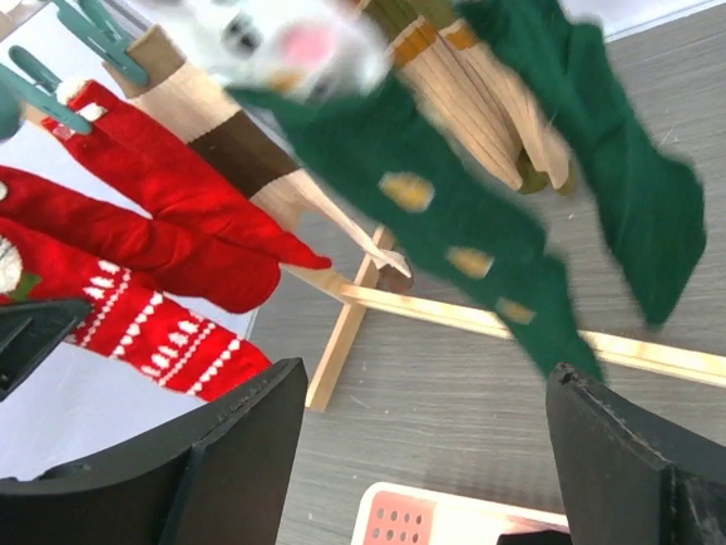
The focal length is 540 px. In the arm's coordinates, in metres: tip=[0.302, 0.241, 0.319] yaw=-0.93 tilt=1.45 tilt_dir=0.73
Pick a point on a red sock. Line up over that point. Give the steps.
Red sock: at (134, 153)
Where the gripper would land: (698, 523)
Error right in the image ≈ -0.241 m
Error up in the image ≈ 0.226 m
Image right, in the arm's axes = (cos(yaw), sin(yaw)) = (cos(-0.93), sin(-0.93)) = (0.598, -0.802)
Image up, in the arm's axes = (-sin(yaw), cos(yaw)) = (0.802, 0.598)
Move = error right * image right + error up * image up = -0.241 * (0.598, -0.802) + 0.226 * (0.802, 0.598) = (0.037, 0.328) m
New position = tip + move = (0.302, 0.241) + (0.037, 0.328) = (0.339, 0.569) m
Length of the move = sqrt(0.037^2 + 0.328^2) = 0.330 m
Already lined up (within 0.02 m)? 0.330 >= 0.02, so no
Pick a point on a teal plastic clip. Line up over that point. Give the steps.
Teal plastic clip: at (104, 34)
Where the gripper would land: (698, 523)
Error right in the image ≈ -0.200 m
Error up in the image ≈ 0.261 m
Image right, in the arm's axes = (cos(yaw), sin(yaw)) = (cos(-0.93), sin(-0.93)) = (0.598, -0.802)
Image up, in the arm's axes = (-sin(yaw), cos(yaw)) = (0.802, 0.598)
Move = error right * image right + error up * image up = -0.200 * (0.598, -0.802) + 0.261 * (0.802, 0.598) = (0.090, 0.316) m
New position = tip + move = (0.302, 0.241) + (0.090, 0.316) = (0.392, 0.557) m
Length of the move = sqrt(0.090^2 + 0.316^2) = 0.329 m
Already lined up (within 0.02 m)? 0.329 >= 0.02, so no
